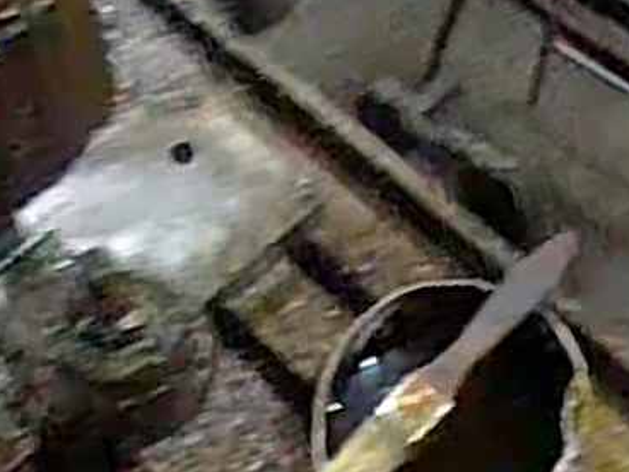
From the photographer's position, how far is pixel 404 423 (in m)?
0.456

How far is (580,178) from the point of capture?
162.2 centimetres

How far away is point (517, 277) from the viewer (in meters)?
0.492

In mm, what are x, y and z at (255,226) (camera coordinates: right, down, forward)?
(-26, -4, 563)

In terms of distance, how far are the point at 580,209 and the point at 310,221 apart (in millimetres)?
1098

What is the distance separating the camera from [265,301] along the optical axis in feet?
1.840

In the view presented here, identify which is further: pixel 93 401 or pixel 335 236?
pixel 335 236

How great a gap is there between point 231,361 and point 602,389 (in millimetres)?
162

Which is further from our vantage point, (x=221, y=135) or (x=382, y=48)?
(x=382, y=48)

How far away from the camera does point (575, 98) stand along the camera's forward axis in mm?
1600

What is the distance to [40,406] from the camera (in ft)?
1.696

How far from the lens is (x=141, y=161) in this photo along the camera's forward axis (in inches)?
22.92

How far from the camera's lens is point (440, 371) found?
1.556 ft

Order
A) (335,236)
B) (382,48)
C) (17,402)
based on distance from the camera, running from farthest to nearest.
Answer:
(382,48) → (335,236) → (17,402)

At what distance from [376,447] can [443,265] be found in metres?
0.145

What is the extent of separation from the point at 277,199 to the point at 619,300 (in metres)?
1.150

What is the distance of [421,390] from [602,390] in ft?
0.353

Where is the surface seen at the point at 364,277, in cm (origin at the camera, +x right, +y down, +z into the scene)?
(2.3, 1.9, 57.2)

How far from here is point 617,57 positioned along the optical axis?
103.0cm

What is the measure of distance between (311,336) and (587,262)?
3.673 ft

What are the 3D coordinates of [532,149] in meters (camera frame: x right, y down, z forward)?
(0.295, -0.117, 1.669)

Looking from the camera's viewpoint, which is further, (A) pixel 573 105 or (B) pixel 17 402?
(A) pixel 573 105

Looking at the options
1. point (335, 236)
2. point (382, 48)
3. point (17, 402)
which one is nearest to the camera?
point (17, 402)
